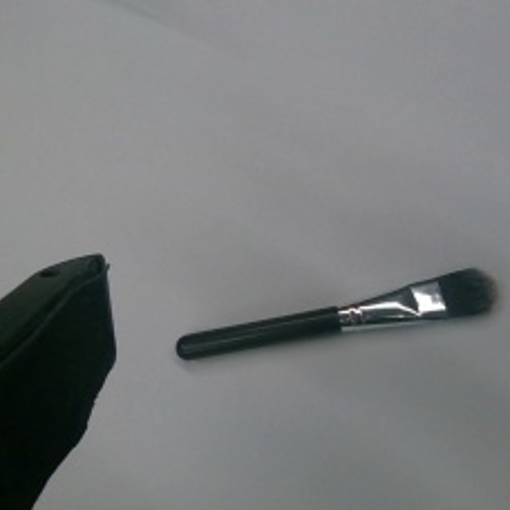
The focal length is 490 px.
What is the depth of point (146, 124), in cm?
27.4
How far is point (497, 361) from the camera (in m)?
0.204
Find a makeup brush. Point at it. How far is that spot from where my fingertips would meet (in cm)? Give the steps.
Where the fingertips would meet: pixel (326, 269), depth ≈ 11.2 cm
Makeup brush: pixel (457, 294), depth ≈ 20.9 cm
Ahead = object depth - fingertip depth = 20.9 - 11.2 = 9.7 cm
Right of the fingertips ≈ 6.4 cm
Down from the fingertips ≈ 1.6 cm
Straight-line distance = √(ahead² + right² + down²) = √(9.7² + 6.4² + 1.6²) = 11.7 cm
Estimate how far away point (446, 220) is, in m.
0.228
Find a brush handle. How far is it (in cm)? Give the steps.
Location: (309, 325)
Edges: (177, 350), (339, 318)
Apparent span = √((339 - 177)² + (350 - 318)²) = 165 px
True span ≈ 7.5 cm
Distance = focal length · true span / apparent span = 490 · 7.5 / 165 = 22.3 cm
